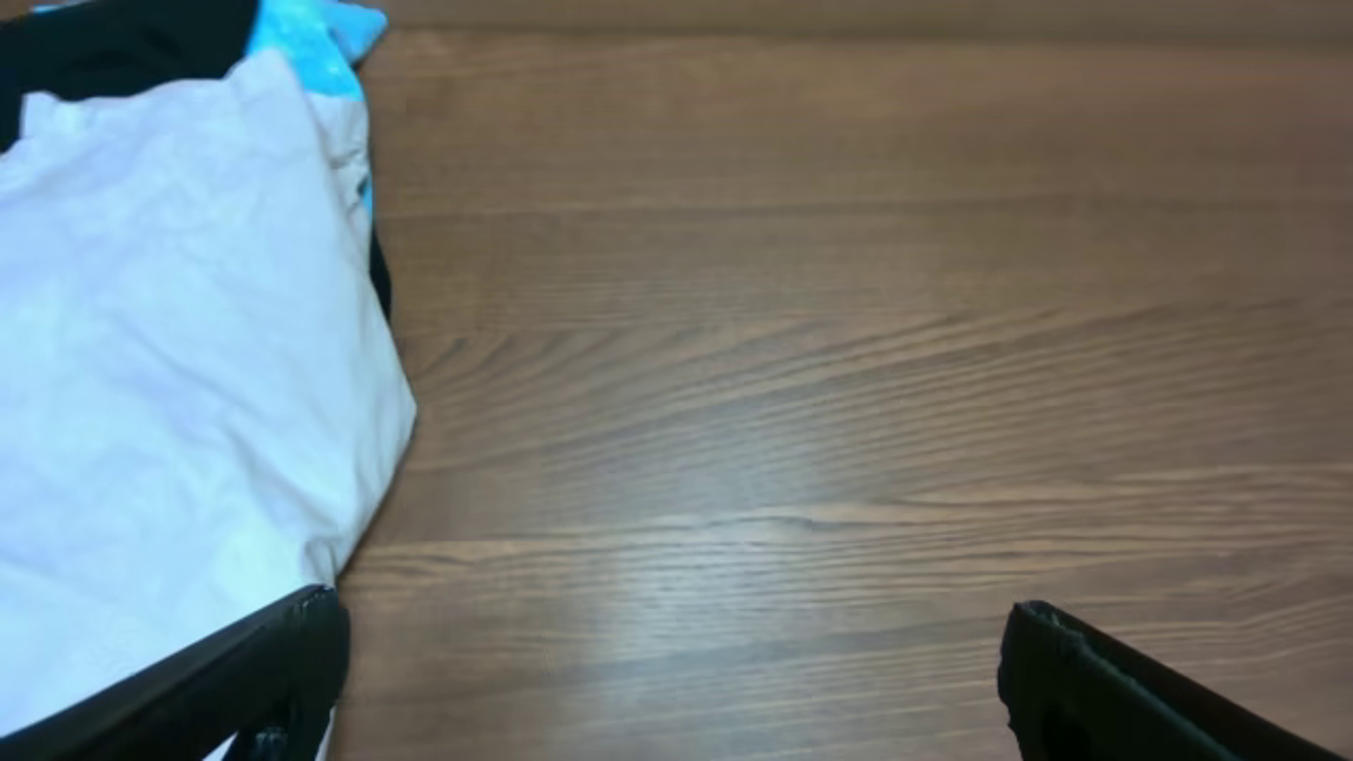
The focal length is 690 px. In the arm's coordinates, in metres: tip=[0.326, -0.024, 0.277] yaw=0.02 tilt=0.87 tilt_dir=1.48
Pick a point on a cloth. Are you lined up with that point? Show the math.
Cloth: at (208, 400)
Going straight down, the gripper lands at: (604, 663)
Gap right in the picture ≈ -0.193 m
Gap up in the picture ≈ 0.112 m
Picture right, in the arm's axes = (cos(yaw), sin(yaw)) = (cos(0.02), sin(0.02)) = (1.000, 0.020)
Picture up, in the arm's axes = (-sin(yaw), cos(yaw)) = (-0.020, 1.000)
Move = gap right · picture right + gap up · picture up = -0.193 · (1.000, 0.020) + 0.112 · (-0.020, 1.000) = (-0.195, 0.108) m
New position = tip + move = (0.326, -0.024) + (-0.195, 0.108) = (0.131, 0.084) m
Length of the move = √((-0.195)² + 0.108²) = 0.223 m
Lined up (within 0.02 m)? 0.223 ≥ 0.02, so no
